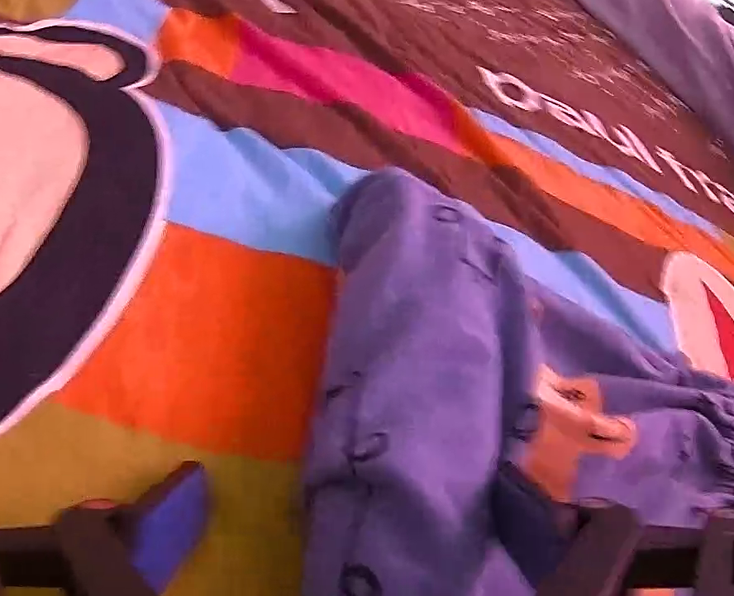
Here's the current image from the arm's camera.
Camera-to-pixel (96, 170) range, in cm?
22.3 cm
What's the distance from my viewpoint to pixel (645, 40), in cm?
82.5 cm
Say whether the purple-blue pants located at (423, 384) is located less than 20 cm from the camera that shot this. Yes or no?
yes
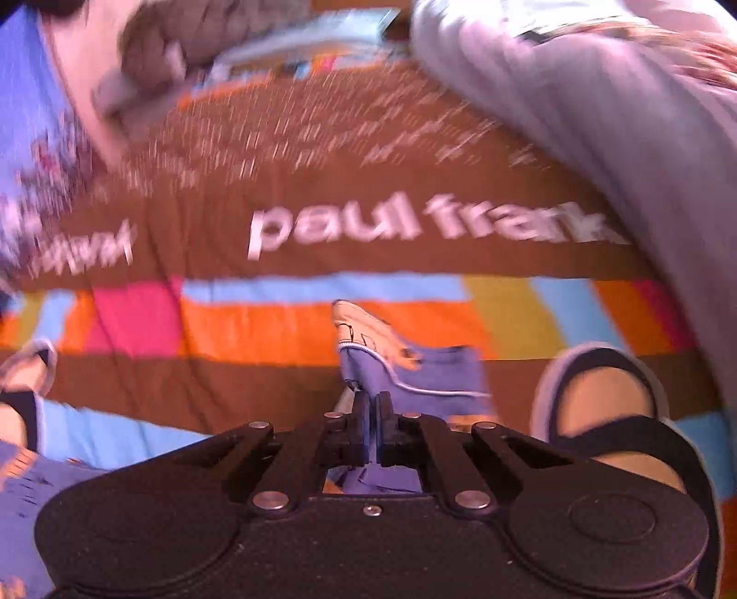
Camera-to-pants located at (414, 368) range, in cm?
23.3 cm
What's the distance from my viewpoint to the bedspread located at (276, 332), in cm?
27.2 cm
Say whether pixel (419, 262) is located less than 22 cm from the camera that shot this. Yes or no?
no
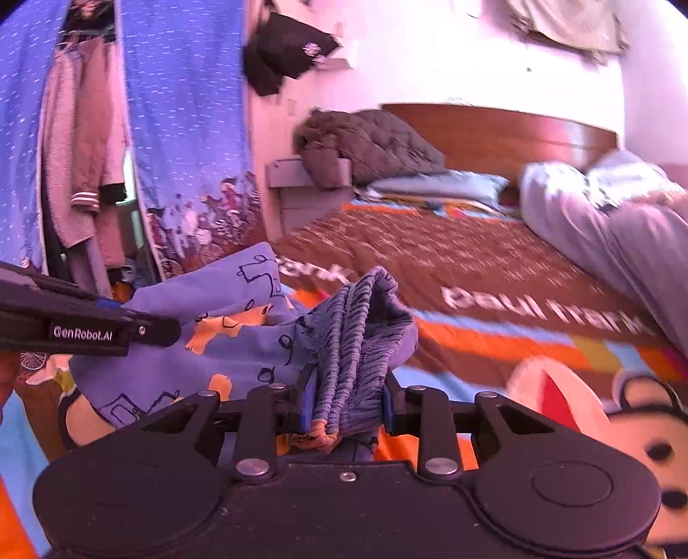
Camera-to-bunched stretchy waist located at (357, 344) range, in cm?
13.9 cm
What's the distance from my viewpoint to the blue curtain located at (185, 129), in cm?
89.3 cm
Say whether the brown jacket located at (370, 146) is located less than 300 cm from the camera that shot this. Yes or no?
yes
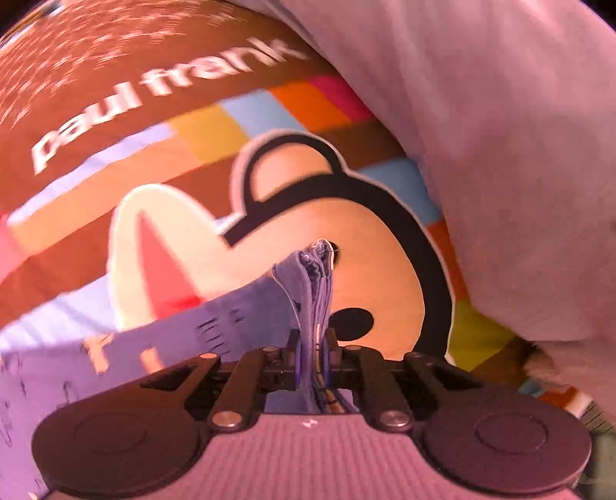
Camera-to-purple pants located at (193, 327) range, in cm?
24.0 cm
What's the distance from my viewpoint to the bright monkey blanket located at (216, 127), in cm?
28.7 cm
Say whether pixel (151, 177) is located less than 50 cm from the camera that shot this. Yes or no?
yes
